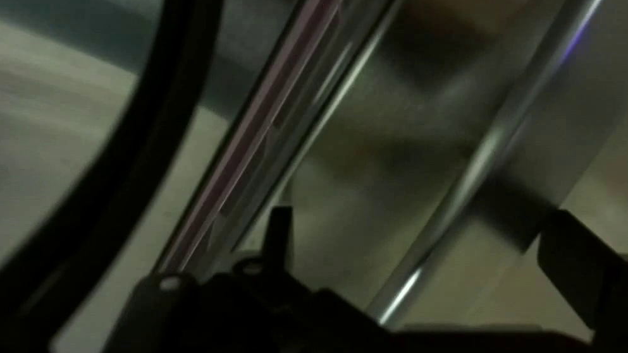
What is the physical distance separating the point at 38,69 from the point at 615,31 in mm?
783

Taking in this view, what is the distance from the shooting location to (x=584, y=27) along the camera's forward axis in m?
0.123

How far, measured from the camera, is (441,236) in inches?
5.67

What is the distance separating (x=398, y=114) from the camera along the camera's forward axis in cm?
14.7

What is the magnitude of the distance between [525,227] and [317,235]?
0.071 meters

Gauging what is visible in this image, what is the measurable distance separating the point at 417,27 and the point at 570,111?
5.2 cm

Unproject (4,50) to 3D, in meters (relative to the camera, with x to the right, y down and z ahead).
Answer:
(-0.464, -0.190, 0.711)

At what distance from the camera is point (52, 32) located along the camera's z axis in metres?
0.772

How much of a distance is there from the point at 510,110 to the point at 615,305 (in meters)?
0.061

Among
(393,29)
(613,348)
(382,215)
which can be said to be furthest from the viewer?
(382,215)

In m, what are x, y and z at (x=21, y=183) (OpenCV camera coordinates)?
(-0.383, 0.009, 0.620)

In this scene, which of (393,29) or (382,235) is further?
(382,235)

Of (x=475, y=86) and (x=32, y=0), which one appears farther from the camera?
(x=32, y=0)

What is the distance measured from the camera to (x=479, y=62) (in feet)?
0.473

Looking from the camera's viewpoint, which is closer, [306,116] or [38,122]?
[306,116]

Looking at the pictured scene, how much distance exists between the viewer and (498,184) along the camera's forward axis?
0.140m

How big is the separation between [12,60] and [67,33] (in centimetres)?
11.0

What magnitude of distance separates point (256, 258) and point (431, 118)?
7.3cm

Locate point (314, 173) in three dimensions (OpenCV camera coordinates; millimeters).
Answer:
(0, -1, 151)

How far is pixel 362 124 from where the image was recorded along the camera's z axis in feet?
0.478

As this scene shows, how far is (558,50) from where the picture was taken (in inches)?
4.93

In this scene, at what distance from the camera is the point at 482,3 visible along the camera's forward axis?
0.135 m

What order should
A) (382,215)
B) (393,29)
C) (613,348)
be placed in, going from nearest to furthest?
1. (613,348)
2. (393,29)
3. (382,215)
